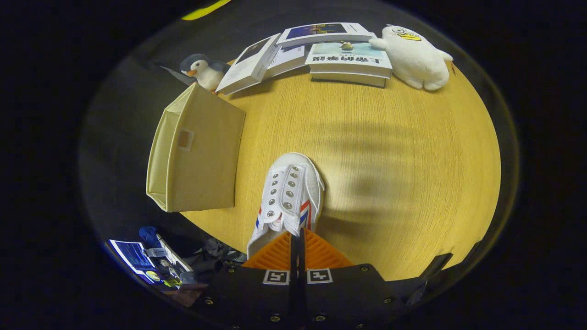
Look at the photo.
1. How far off is pixel column 332, row 257 from whoever took this picture?
(1) 88 mm
(2) 134 mm
(1)
2. Given pixel column 321, row 250 and pixel column 356, row 124, return the one closer to the camera.
(1) pixel column 356, row 124
(2) pixel column 321, row 250
(2)
3. Quick one: depth of pixel column 222, row 78?
(1) 228 mm
(2) 373 mm
(3) 611 mm
(2)
4. I want to know how far pixel column 272, row 125 is from the camera.
(1) 1008 mm
(2) 564 mm
(3) 315 mm
(3)
5. 100 mm — is pixel column 370, row 250 closer than that to the camera?
(1) No
(2) Yes
(1)
6. how far is it pixel column 253, row 262 to pixel column 332, row 257
(1) 32 mm
(2) 166 mm
(3) 95 mm
(4) 55 mm
(4)
